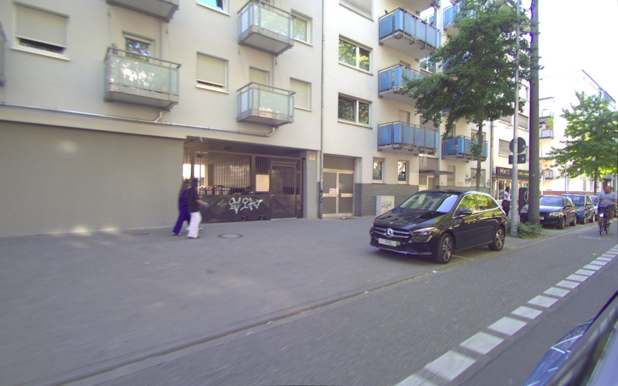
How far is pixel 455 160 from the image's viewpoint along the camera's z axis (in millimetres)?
21842

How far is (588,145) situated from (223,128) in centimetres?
3113

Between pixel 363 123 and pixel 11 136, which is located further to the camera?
pixel 363 123

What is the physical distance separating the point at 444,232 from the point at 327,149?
8.63 m

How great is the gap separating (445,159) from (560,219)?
808 centimetres

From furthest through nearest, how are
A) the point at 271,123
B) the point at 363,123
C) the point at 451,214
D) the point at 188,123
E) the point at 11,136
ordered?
the point at 363,123 → the point at 271,123 → the point at 188,123 → the point at 11,136 → the point at 451,214

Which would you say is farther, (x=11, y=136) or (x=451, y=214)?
(x=11, y=136)

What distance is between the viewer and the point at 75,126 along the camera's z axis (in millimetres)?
8931

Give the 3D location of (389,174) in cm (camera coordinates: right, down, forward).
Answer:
(468, -76, 1757)

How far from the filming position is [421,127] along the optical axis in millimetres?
17047

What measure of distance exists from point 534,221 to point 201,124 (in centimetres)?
1366

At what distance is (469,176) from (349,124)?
1227 centimetres

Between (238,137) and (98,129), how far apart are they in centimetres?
438

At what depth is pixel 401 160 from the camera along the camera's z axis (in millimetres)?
18460

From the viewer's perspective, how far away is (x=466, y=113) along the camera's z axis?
46.5 feet

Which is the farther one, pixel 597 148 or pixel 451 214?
pixel 597 148

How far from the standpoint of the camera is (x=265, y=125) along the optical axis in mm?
12563

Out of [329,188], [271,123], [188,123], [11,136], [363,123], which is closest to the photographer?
[11,136]

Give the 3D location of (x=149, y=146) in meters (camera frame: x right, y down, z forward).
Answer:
(-4.99, -1.32, 10.24)

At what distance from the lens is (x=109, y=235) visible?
8637 mm

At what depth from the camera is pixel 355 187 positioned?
1648cm

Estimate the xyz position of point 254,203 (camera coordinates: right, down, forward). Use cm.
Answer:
(-201, 54, 1275)

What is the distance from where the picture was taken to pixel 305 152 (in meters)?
14.2
